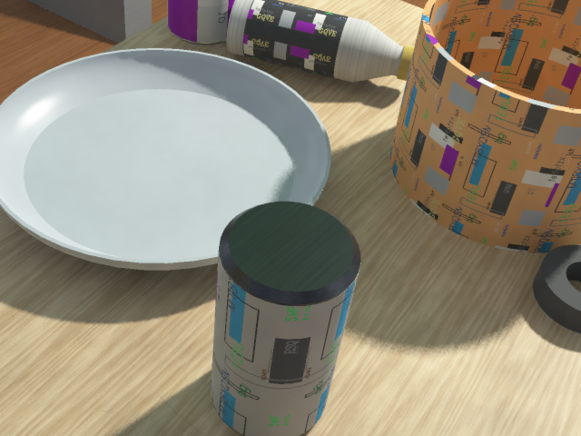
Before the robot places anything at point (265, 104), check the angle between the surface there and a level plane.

37 deg

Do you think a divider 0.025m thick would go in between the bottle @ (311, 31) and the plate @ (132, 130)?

yes

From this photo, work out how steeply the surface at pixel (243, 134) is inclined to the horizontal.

0 deg

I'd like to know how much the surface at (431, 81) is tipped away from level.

89 deg

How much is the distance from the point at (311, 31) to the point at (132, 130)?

0.178m

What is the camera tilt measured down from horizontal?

43 deg

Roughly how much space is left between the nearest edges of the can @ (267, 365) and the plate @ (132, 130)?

0.050m

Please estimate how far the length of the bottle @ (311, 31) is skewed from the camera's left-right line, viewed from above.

16 deg

